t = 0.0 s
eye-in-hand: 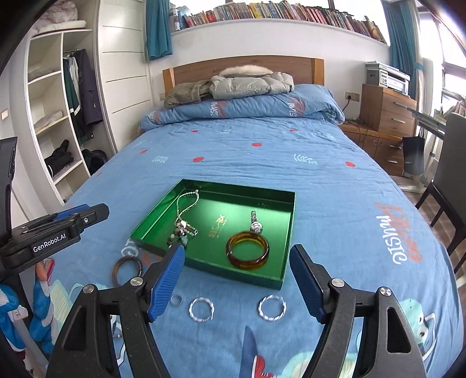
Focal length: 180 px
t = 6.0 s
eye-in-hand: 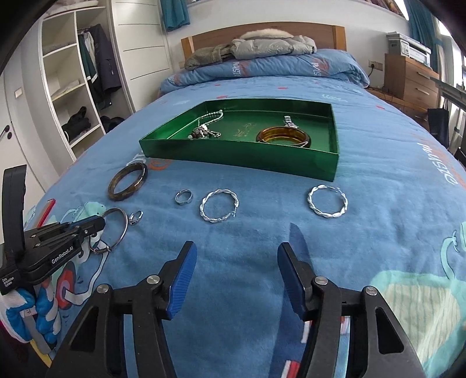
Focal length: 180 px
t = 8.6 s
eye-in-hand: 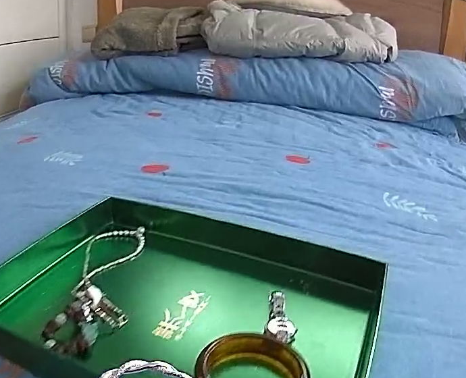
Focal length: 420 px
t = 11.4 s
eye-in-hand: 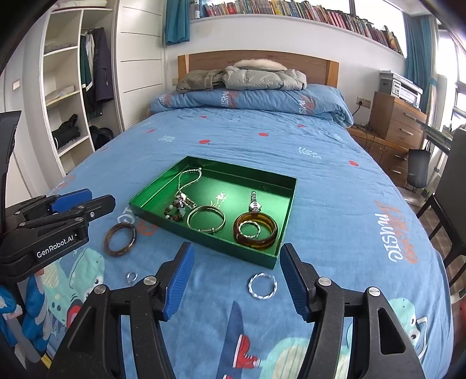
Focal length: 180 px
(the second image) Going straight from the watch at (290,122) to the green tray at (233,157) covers 14.2 cm.
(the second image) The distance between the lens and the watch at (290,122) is 27.8 cm.
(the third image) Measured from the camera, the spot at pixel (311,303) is 34.2 cm away.
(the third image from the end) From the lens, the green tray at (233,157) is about 21.0 cm away.
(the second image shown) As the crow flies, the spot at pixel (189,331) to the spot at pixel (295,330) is 7.1 cm.
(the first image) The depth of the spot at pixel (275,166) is 56.7 cm.
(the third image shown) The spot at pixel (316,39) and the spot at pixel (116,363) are 114.7 cm apart.
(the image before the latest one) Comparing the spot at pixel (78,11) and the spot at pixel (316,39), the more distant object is the spot at pixel (78,11).
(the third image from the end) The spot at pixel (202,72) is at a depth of 106.2 cm.
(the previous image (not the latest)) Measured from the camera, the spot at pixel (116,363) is 26.0 cm away.
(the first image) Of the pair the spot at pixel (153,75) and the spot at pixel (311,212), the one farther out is the spot at pixel (153,75).
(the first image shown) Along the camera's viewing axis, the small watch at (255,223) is 35.1 cm out.
